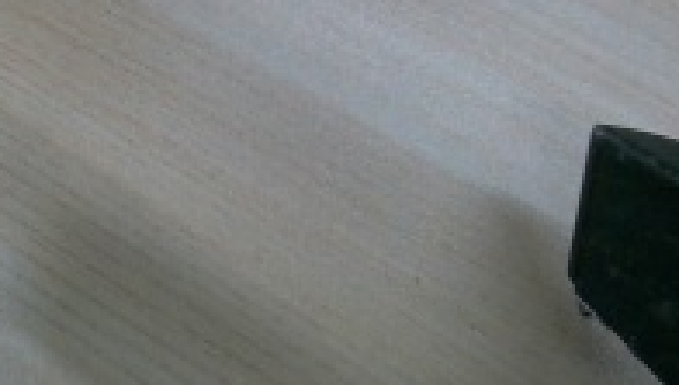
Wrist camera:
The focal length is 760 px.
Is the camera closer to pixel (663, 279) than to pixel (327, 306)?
Yep
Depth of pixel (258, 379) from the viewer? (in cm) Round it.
11 centimetres
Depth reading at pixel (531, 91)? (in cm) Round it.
12 centimetres
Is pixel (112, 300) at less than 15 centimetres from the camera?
Yep
